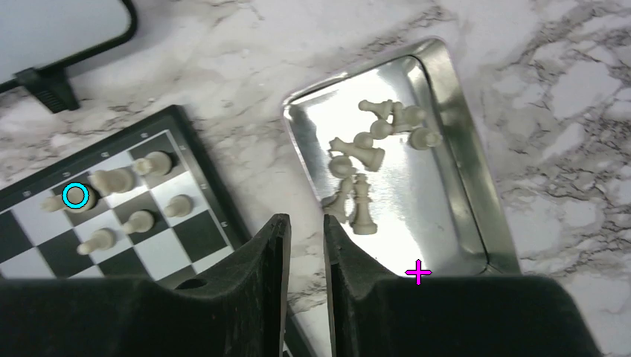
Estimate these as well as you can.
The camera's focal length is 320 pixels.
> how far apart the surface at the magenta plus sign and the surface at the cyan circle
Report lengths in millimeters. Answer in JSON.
{"result_mm": 266}
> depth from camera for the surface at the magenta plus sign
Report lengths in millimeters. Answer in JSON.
{"result_mm": 268}
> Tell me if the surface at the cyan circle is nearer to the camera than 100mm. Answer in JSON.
{"result": false}
